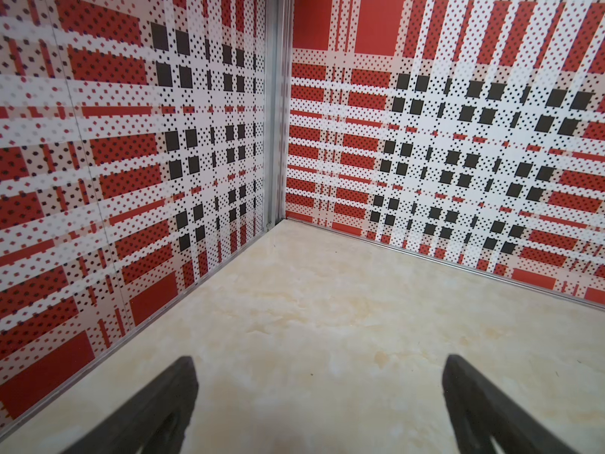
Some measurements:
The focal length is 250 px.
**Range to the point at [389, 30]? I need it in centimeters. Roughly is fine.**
39 cm.

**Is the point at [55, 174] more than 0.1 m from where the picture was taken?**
Yes.

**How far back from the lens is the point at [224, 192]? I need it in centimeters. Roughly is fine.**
44 cm.

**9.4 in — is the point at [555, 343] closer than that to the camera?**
No.

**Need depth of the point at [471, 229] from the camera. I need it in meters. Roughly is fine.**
0.47 m.

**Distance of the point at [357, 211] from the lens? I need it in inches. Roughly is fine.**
21 in.

